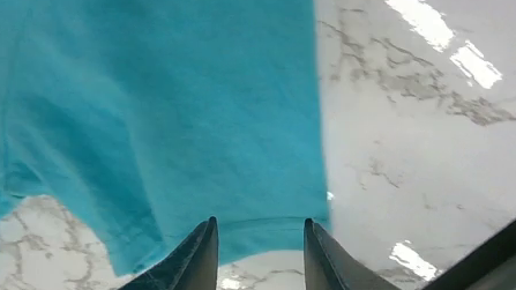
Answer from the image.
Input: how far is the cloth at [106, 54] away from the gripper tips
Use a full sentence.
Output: From the fingertips, the distance to the cloth at [106, 54] comes to 9 centimetres.
